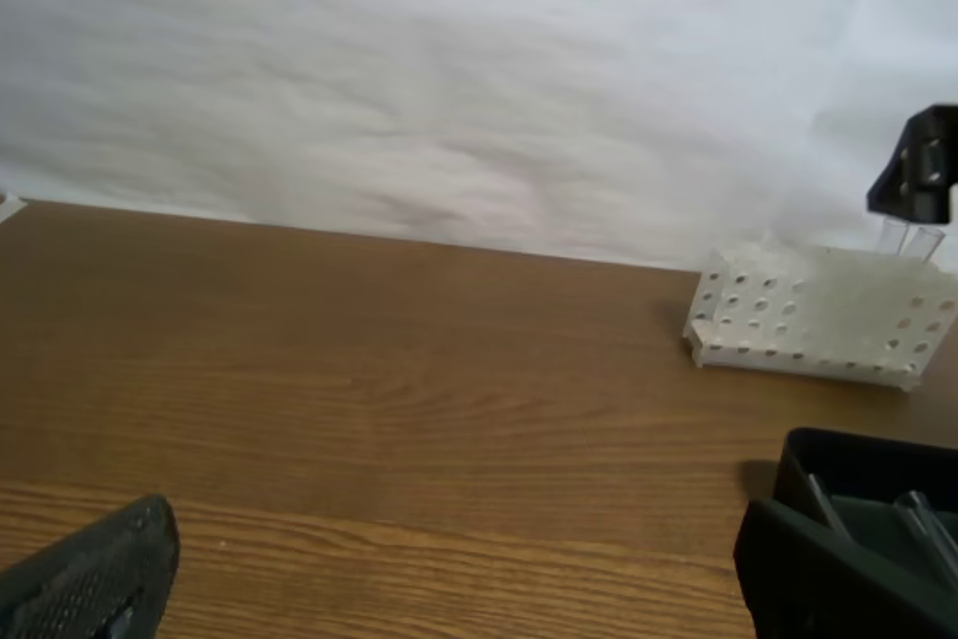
| left/right shift for the white perforated plastic rack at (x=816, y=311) | 11 in right |
| tool tip to the white perforated plastic rack along axis | 13 in |
